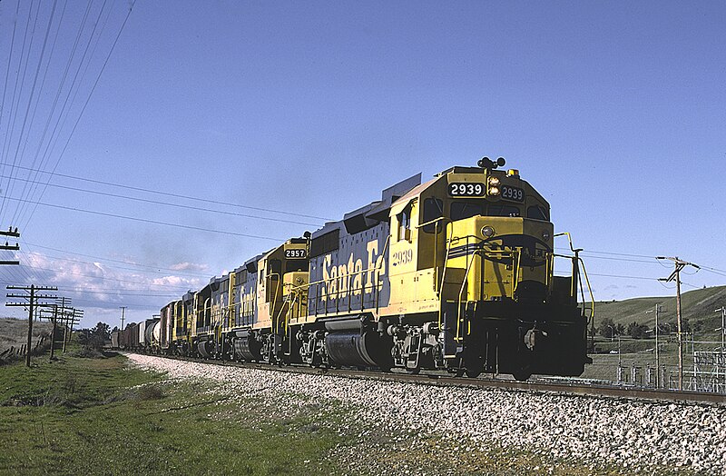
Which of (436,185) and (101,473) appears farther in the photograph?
(436,185)

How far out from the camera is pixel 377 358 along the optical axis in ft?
53.0

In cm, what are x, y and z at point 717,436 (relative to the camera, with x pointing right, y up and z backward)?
(341, -191, -736)

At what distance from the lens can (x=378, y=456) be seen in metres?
9.85

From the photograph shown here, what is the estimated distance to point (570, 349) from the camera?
12.6 meters

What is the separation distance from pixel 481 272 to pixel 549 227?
1690 millimetres

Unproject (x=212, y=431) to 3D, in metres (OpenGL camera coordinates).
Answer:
(-2.70, -3.47, -13.77)

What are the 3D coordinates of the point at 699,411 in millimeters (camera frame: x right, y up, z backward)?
(3505, -1812, -7973)

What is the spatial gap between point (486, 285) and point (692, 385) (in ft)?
97.8

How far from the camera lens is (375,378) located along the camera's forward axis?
15.0 meters

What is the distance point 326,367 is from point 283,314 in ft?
14.2

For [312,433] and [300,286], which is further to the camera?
[300,286]

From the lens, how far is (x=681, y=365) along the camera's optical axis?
31.8 m

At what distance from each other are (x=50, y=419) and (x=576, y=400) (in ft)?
44.1

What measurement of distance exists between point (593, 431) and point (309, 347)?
13457 mm

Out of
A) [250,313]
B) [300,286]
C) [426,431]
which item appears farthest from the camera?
[250,313]

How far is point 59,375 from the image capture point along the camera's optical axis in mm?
35531

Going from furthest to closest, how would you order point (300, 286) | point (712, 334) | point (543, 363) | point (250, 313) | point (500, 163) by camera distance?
point (712, 334)
point (250, 313)
point (300, 286)
point (500, 163)
point (543, 363)

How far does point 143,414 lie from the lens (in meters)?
17.6

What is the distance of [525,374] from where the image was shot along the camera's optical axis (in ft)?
43.7

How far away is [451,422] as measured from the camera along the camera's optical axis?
10617 mm

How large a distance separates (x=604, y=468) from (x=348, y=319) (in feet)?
33.8

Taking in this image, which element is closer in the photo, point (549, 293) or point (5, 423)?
point (549, 293)
